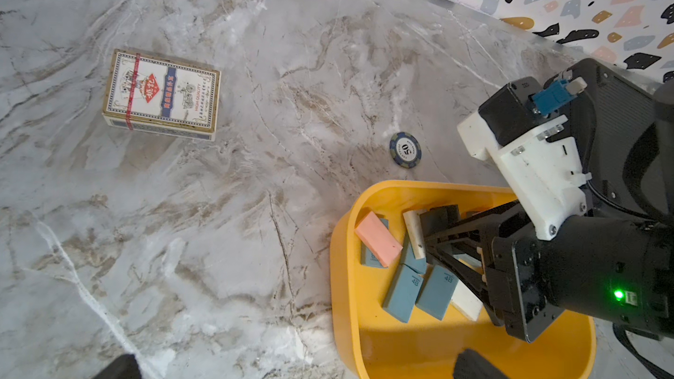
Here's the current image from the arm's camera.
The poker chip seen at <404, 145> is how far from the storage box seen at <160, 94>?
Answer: 9.9 in.
